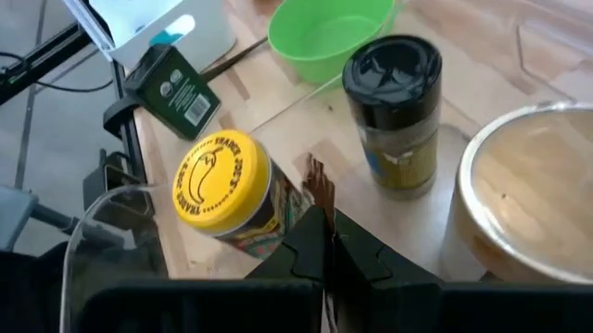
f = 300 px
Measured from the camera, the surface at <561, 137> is 0.094 m away.
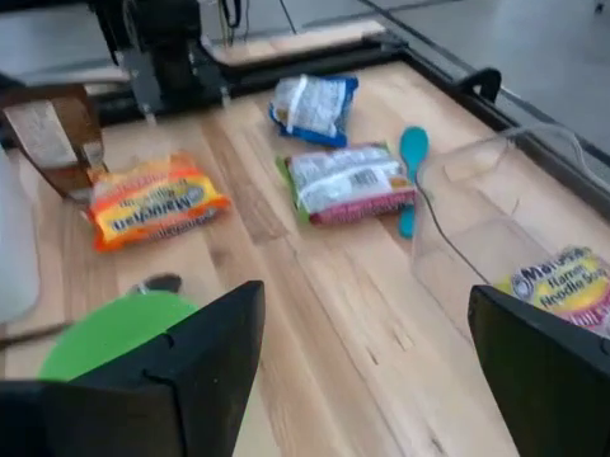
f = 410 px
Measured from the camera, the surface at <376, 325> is 0.354 m away.
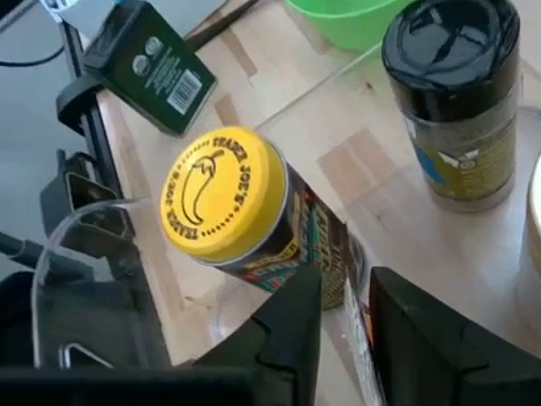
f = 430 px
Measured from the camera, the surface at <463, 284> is 0.205 m away.
